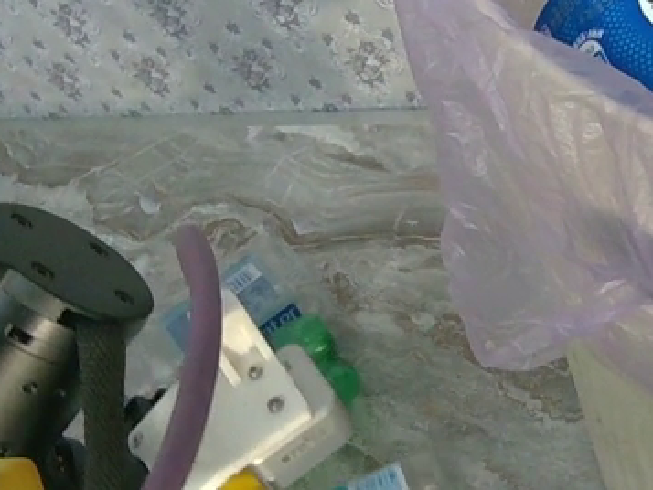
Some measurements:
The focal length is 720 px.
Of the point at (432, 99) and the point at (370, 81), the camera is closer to the point at (432, 99).
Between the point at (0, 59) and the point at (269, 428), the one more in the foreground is the point at (269, 428).
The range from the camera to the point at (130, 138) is 0.72 metres.
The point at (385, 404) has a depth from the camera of 0.43 metres.
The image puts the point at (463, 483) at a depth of 0.39 metres.
